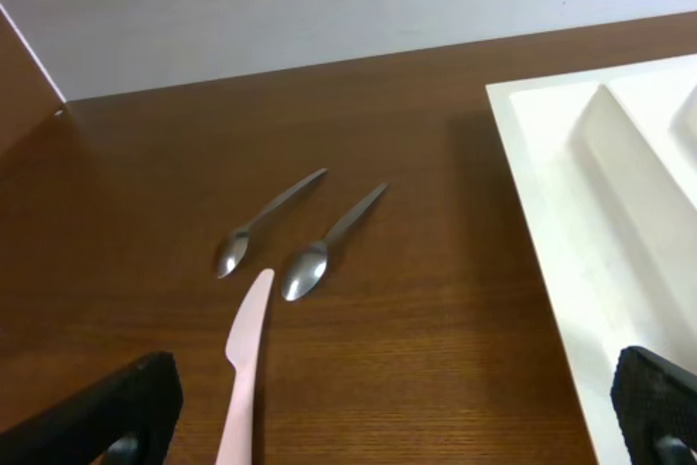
the pale pink knife located at (x=243, y=344) left-right relation to gripper	left
the pale pink knife located at (x=243, y=344) range from camera (inches)	11.3
fingertip approach distance the metal spoon located at (x=233, y=248) (inches)	9.3
the metal handle located at (x=359, y=209) left/right of gripper	left
the metal spoon located at (x=233, y=248) sideways distance from gripper (inches; count right as positive)	-5.1
the metal handle located at (x=359, y=209) depth from viewpoint (inches)	14.6
